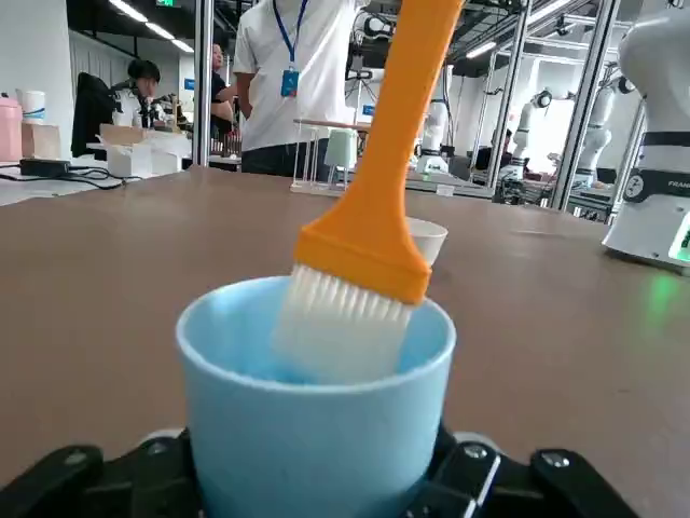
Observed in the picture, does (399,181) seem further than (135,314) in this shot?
No

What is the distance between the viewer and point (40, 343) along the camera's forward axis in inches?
9.59

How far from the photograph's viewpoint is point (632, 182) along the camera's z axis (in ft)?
2.293

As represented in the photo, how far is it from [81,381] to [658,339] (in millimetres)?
438

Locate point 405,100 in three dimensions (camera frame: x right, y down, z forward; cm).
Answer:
(1.5, -4.2, 10.6)

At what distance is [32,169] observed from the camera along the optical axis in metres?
0.874

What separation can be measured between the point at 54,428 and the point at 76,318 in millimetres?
117

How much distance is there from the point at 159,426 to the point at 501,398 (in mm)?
186

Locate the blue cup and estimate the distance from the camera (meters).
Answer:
(314, 420), 0.074 meters

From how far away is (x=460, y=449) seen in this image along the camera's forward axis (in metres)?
0.102

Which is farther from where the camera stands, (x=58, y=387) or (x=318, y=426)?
(x=58, y=387)

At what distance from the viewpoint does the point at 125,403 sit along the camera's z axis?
0.202 m

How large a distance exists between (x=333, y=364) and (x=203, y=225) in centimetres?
51.2

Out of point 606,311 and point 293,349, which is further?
point 606,311

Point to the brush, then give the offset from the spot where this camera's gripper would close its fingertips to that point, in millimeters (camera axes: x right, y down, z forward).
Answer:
(373, 193), offset (15, -69, -47)

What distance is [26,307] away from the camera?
284mm

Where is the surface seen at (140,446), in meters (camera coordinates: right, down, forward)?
(-0.053, 0.047, 0.107)

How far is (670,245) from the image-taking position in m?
0.655

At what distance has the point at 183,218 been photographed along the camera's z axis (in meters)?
0.608
